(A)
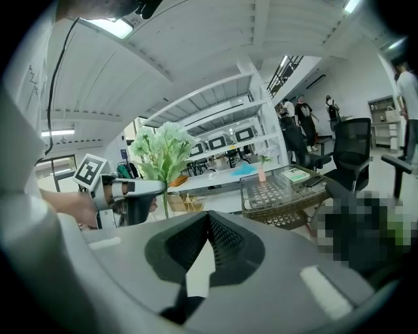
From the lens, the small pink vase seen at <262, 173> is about 0.80 m away.
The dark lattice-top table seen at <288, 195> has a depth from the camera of 0.50 m.
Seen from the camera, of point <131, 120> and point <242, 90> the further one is point <131, 120>.
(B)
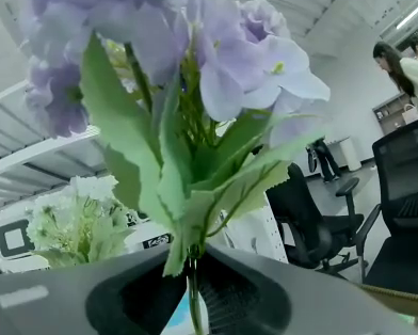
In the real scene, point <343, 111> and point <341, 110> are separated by 0.05 m, point to point.
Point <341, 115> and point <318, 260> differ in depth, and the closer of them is point <318, 260>.
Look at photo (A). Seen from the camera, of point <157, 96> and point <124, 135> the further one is point <124, 135>.
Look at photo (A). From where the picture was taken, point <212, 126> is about 1.66 m away.
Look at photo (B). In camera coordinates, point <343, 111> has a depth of 2.47 m.
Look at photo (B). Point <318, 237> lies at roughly 0.78 m from the camera.
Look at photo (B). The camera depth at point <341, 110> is 2.50 m.
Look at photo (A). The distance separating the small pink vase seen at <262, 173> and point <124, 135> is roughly 5.64 m.
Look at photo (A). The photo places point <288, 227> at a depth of 0.57 m.
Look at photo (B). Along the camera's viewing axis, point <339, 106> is 2.51 m out.
